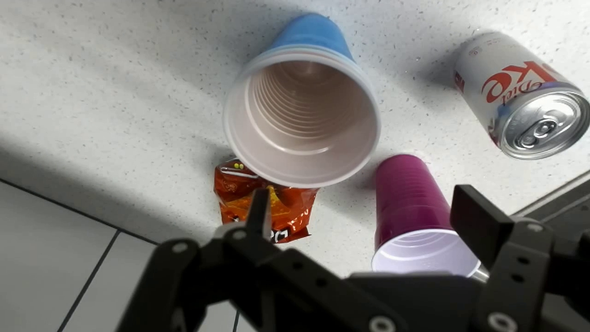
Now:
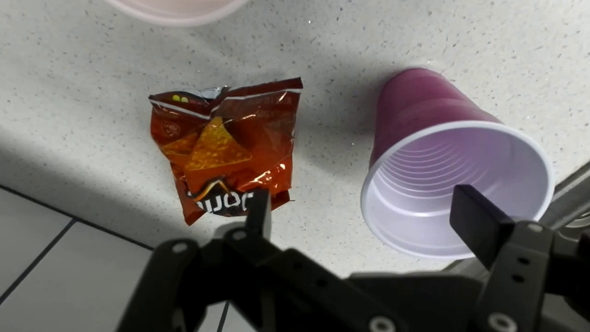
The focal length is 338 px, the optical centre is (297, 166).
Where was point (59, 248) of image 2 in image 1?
[113, 256]
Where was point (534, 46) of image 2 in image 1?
[483, 149]
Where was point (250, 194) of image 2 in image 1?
[283, 232]
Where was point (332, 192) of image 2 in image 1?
[334, 223]
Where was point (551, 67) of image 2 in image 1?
[492, 161]
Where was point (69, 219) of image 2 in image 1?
[114, 230]
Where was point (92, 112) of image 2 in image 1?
[155, 159]
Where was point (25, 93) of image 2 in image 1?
[99, 141]
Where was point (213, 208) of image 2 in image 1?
hidden
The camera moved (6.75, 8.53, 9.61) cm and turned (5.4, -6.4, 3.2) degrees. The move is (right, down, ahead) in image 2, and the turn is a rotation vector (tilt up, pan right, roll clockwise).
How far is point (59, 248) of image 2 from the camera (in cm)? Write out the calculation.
Same point in image 1: (113, 256)
Lens distortion: small
With the camera's turn undone = (113, 256) rotated by (-5.4, 6.4, -3.2) degrees = (161, 294)
Parallax in x = 161 - 59 = 102 px
Pixels from centre = 161 - 297 = -136 px
Depth = (focal length * move right - pixels from centre * move ahead) / parallax = (338 * 6.75 - (-136) * 9.61) / 102 = (2281.5 - (-1306.96)) / 102 = 3588.46 / 102 = 35.2 cm
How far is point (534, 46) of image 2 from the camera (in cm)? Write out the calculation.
Same point in image 1: (483, 149)
Lens distortion: small
With the camera's turn undone = (483, 149) rotated by (-5.4, 6.4, -3.2) degrees = (535, 169)
Parallax in y = 169 - 46 = 123 px
Pixels from centre = 169 - 166 = 3 px
Depth = (focal length * move down - pixels from centre * move ahead) / parallax = (338 * 8.53 - 3 * 9.61) / 123 = (2883.14 - 28.83) / 123 = 2854.31 / 123 = 23.2 cm
